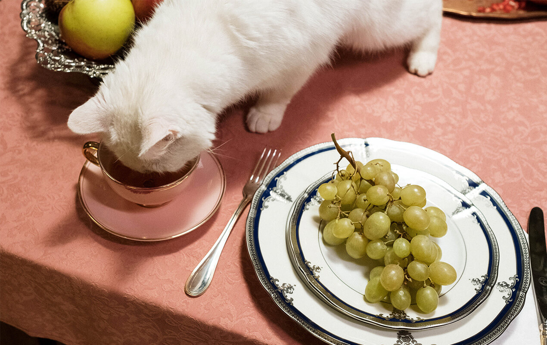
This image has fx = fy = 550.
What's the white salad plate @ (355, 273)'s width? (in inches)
7.7 in
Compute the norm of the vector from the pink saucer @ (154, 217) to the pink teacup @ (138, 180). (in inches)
1.8 in
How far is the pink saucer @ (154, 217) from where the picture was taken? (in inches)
22.3 in
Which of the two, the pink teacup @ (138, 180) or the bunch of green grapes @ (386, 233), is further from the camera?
the pink teacup
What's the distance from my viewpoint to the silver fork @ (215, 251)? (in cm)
55.4 cm
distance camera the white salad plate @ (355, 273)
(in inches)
20.1 in
